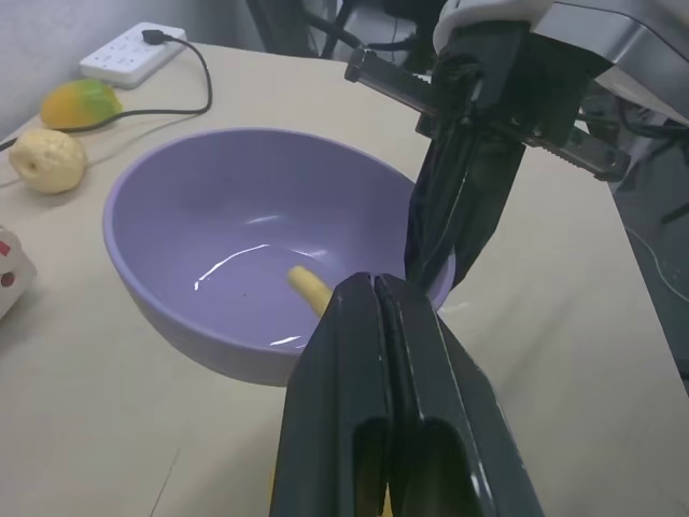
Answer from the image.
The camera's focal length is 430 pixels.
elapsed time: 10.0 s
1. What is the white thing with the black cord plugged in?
A power strip.
2. ok so the bowl at pixel (x=194, y=215) and the surface at (x=445, y=377), which one is further away from the camera in this shot
bowl at pixel (x=194, y=215)
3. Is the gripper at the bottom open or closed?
The gripper looks closed, with its fingers together.
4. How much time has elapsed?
The elapsed time is 10.0 s.
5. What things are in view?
A purple bowl, two robot grippers, a white power strip with a black cord, a yellow-green fruit-like object, a pale round lumpy object and a pale table are in view.
